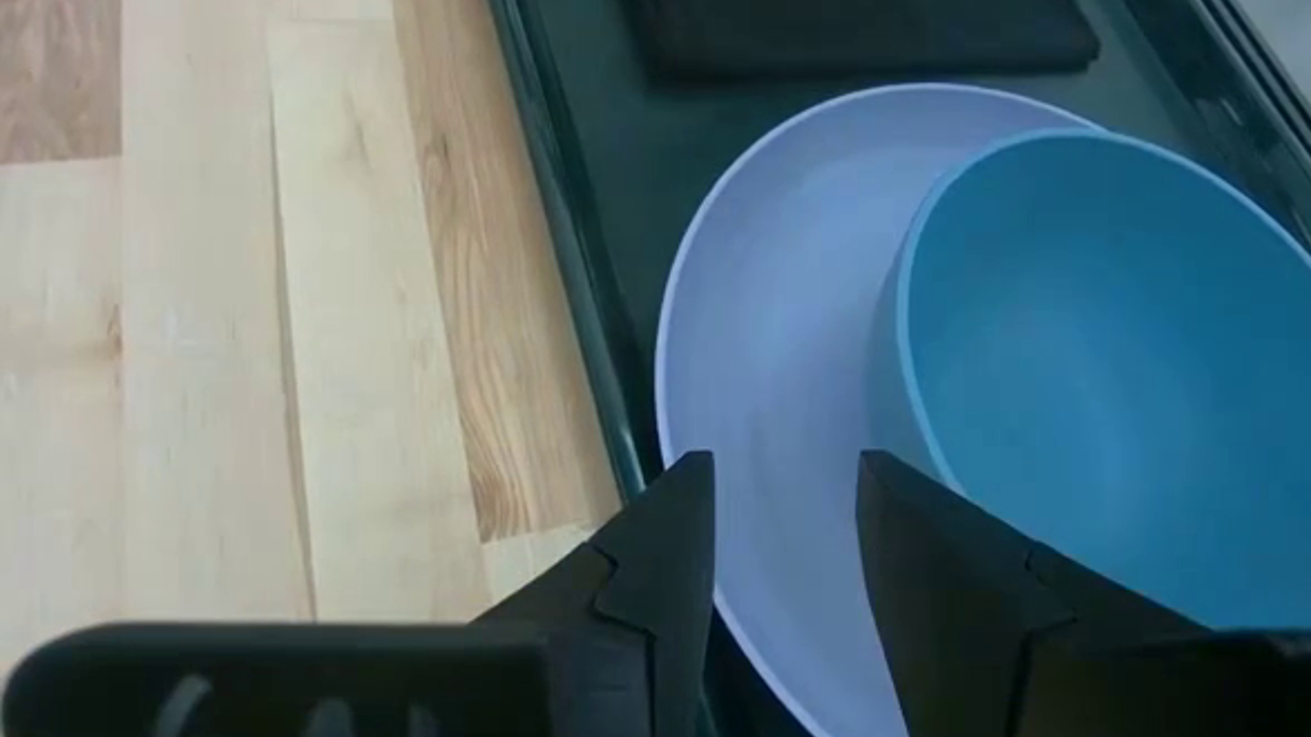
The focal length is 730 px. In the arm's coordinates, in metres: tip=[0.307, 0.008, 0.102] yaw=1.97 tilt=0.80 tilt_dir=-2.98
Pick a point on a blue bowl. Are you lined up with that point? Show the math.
Blue bowl: pixel (1128, 380)
Spot straight below the gripper: (659, 572)
Offset right in the picture ≈ 0.166 m
Offset up in the picture ≈ 0.069 m
Picture right, in the arm's axes = (cos(yaw), sin(yaw)) = (cos(1.97), sin(1.97)) = (-0.389, 0.921)
Picture up, in the arm's axes = (-sin(yaw), cos(yaw)) = (-0.921, -0.389)
Move = offset right × picture right + offset up × picture up = 0.166 × (-0.389, 0.921) + 0.069 × (-0.921, -0.389) = (-0.128, 0.126) m
New position = tip + move = (0.307, 0.008) + (-0.128, 0.126) = (0.179, 0.134) m
Length of the move = √((-0.128)² + 0.126²) = 0.180 m
Lined up (within 0.02 m)? 0.180 ≥ 0.02, so no
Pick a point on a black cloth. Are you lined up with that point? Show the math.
Black cloth: pixel (751, 12)
Spot straight below the gripper: (659, 572)
Offset right in the picture ≈ 0.032 m
Offset up in the picture ≈ 0.234 m
Picture right, in the arm's axes = (cos(yaw), sin(yaw)) = (cos(1.97), sin(1.97)) = (-0.389, 0.921)
Picture up, in the arm's axes = (-sin(yaw), cos(yaw)) = (-0.921, -0.389)
Move = offset right × picture right + offset up × picture up = 0.032 × (-0.389, 0.921) + 0.234 × (-0.921, -0.389) = (-0.228, -0.062) m
New position = tip + move = (0.307, 0.008) + (-0.228, -0.062) = (0.079, -0.054) m
Length of the move = √((-0.228)² + (-0.062)²) = 0.236 m
Lined up (within 0.02 m)? 0.236 ≥ 0.02, so no
